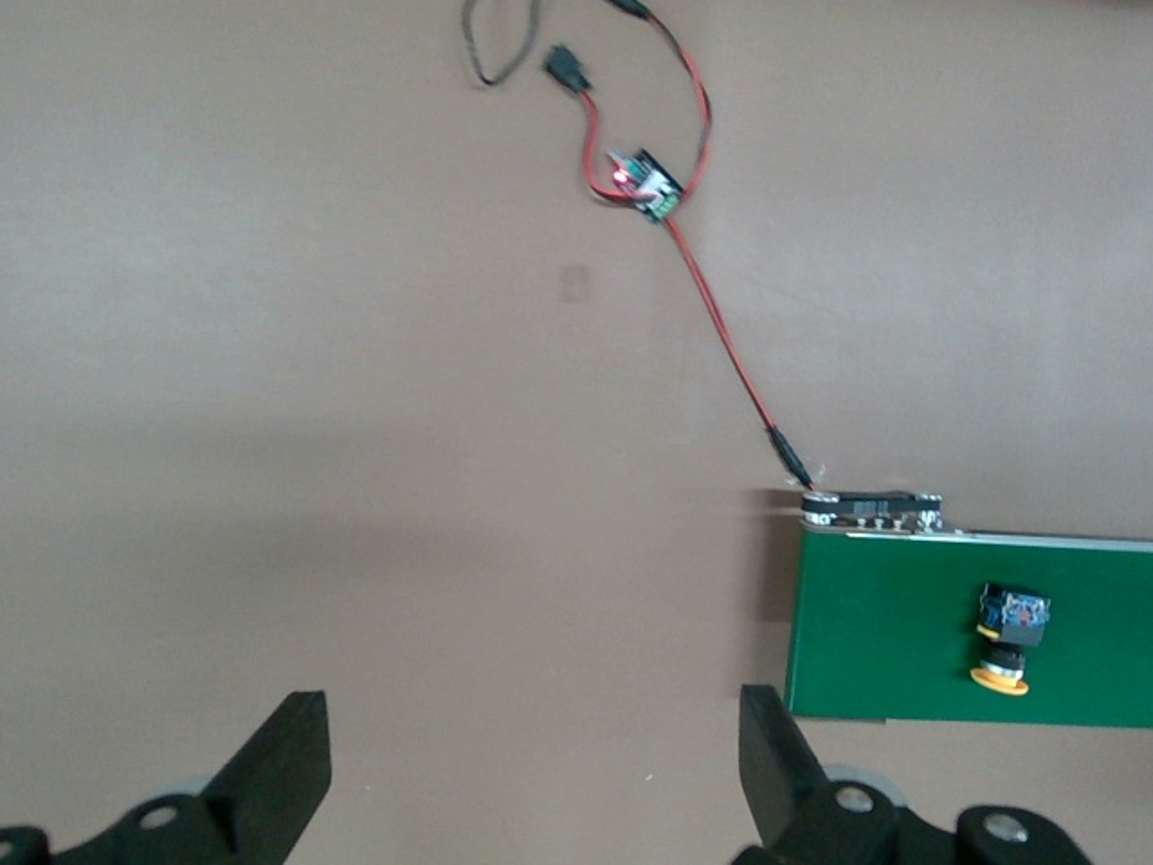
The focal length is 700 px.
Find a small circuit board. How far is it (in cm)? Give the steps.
Location: (642, 179)
Endpoints: (616, 154), (672, 210)
Apparent span = sqrt((672 - 616)^2 + (210 - 154)^2) = 79 px
True span: about 6.2 cm
Distance = focal length * true span / apparent span = 700 * 6.2 / 79 = 54.9 cm
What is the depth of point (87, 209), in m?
0.540
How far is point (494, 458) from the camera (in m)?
0.580
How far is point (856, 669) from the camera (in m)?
0.544
